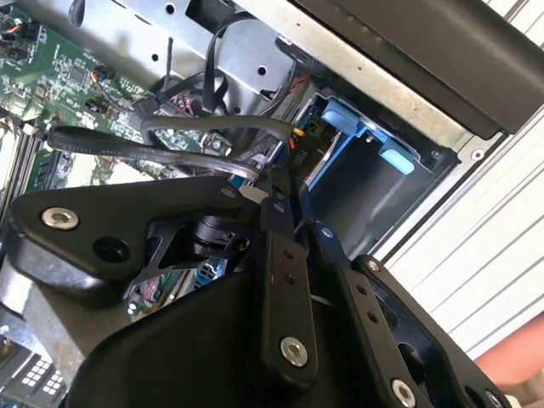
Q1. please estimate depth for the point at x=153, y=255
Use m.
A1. About 0.090 metres from the camera.

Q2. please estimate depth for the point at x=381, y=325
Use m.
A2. About 0.080 metres from the camera.

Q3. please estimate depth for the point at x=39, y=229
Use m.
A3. About 0.064 metres from the camera.

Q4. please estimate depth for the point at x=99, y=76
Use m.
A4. About 0.270 metres from the camera.

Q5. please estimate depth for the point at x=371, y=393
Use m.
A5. About 0.064 metres from the camera.

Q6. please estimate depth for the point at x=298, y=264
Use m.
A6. About 0.090 metres from the camera.

